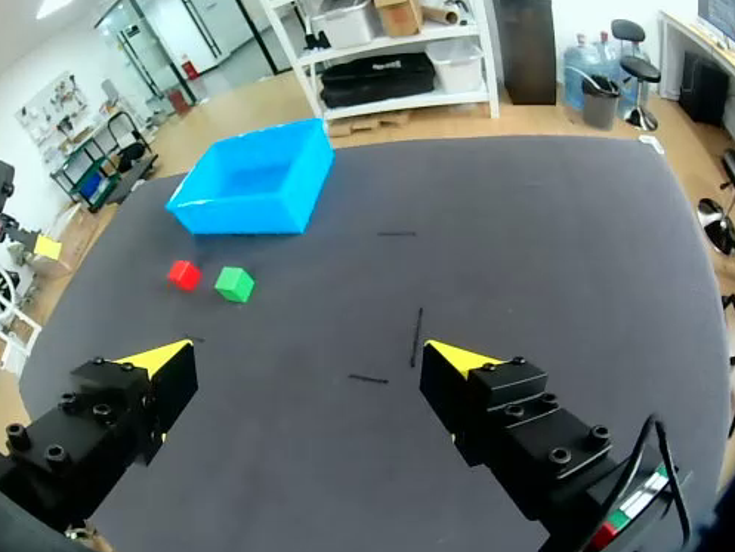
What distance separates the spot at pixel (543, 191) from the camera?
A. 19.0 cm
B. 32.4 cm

B

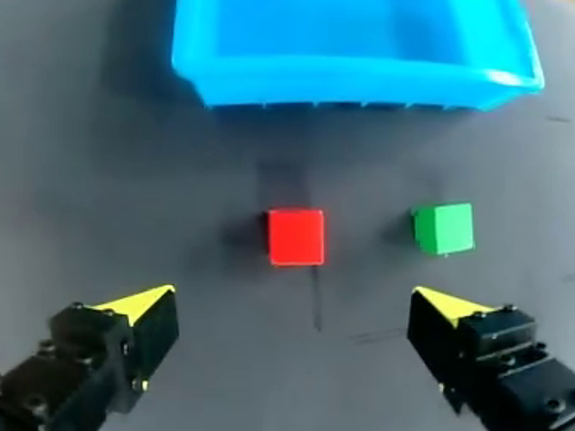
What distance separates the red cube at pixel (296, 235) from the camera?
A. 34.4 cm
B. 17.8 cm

B

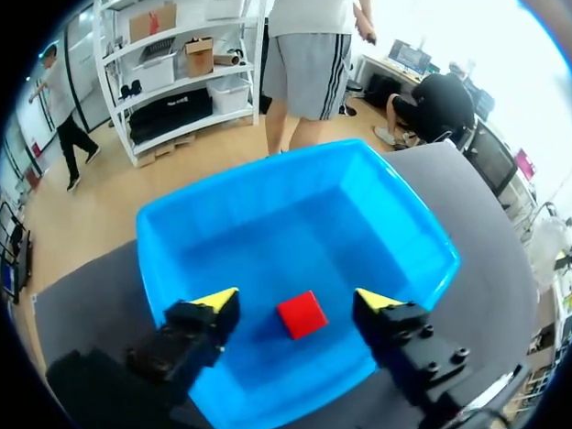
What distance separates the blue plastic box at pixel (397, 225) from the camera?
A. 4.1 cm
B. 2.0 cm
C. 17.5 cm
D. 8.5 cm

C

